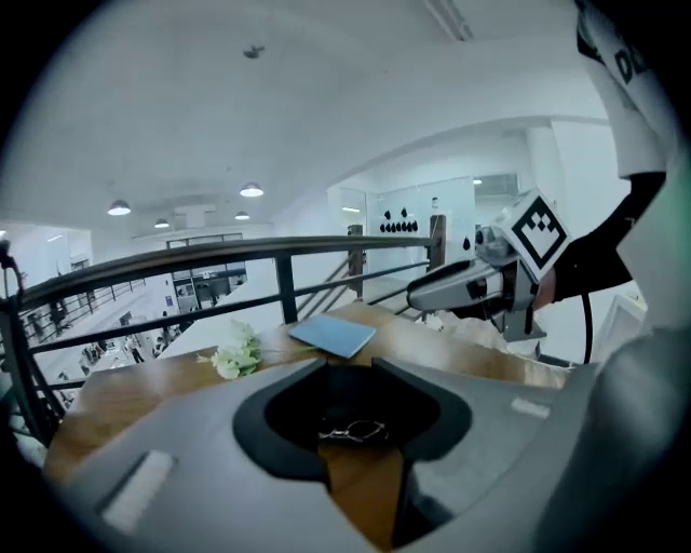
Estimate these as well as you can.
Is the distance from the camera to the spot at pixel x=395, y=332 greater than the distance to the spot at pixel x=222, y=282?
no
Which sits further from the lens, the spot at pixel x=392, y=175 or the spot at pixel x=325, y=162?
the spot at pixel x=392, y=175
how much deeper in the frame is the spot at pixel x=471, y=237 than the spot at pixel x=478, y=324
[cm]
roughly 109cm
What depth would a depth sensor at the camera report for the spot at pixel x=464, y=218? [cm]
roughly 286cm
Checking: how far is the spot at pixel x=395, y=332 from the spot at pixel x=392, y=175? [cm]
roughly 440cm
